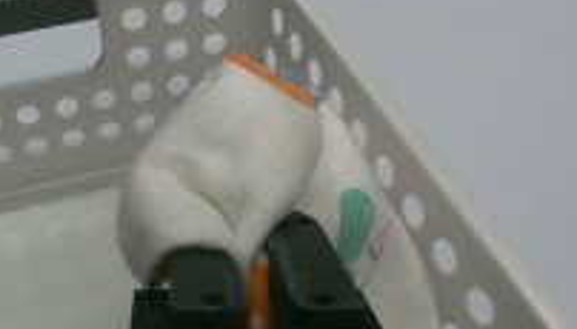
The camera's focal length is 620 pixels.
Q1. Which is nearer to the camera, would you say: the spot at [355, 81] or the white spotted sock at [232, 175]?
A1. The white spotted sock at [232, 175]

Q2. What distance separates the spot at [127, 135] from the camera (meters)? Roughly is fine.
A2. 0.25m

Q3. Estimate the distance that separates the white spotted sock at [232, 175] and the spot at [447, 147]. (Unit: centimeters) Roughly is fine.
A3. 20cm

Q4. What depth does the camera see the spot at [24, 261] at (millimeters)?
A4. 218mm

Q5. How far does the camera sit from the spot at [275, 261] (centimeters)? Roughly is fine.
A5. 9cm

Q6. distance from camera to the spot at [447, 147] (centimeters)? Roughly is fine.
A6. 28cm

